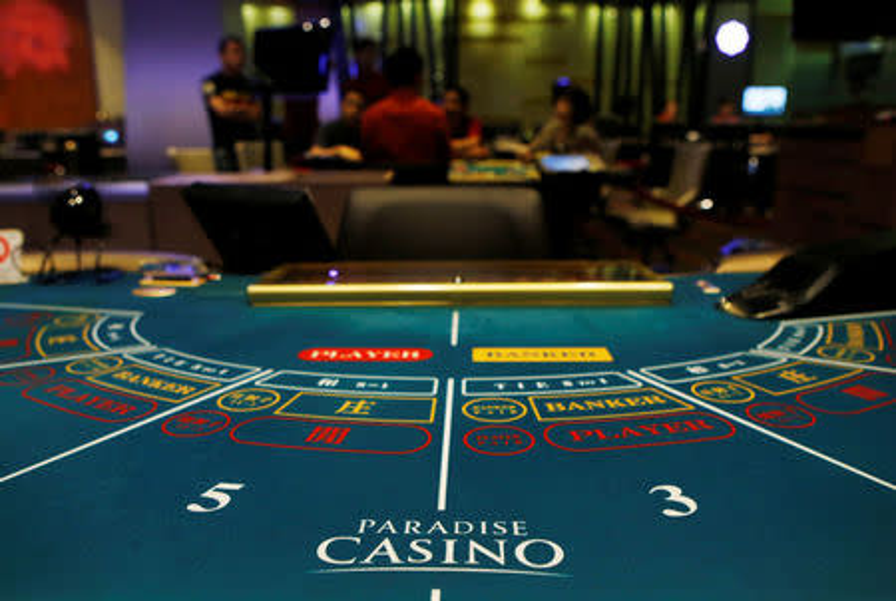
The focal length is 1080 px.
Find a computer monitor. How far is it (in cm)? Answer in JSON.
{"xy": [259, 225], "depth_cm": 234.4}
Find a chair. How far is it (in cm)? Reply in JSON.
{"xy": [443, 223], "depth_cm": 265.7}
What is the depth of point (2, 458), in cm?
154.5
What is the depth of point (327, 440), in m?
1.580
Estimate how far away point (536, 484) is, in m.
1.487
